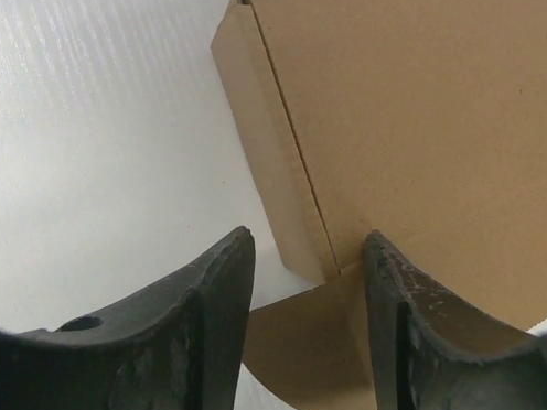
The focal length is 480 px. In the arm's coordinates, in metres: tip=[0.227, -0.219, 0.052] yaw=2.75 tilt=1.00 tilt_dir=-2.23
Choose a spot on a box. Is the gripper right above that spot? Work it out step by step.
Box: at (446, 75)
Going straight down, the gripper lands at: (306, 238)
Error right in the picture ≈ 0.046 m
Error up in the picture ≈ 0.055 m
Picture right, in the arm's axes = (cos(yaw), sin(yaw)) = (cos(2.75), sin(2.75)) = (-0.924, 0.382)
Picture up, in the arm's axes = (-sin(yaw), cos(yaw)) = (-0.382, -0.924)
Move = error right × picture right + error up × picture up = 0.046 × (-0.924, 0.382) + 0.055 × (-0.382, -0.924) = (-0.064, -0.033) m
New position = tip + move = (0.227, -0.219) + (-0.064, -0.033) = (0.163, -0.252) m
Length of the move = √((-0.064)² + (-0.033)²) = 0.072 m
Lined up (within 0.02 m)? 0.072 ≥ 0.02, so no
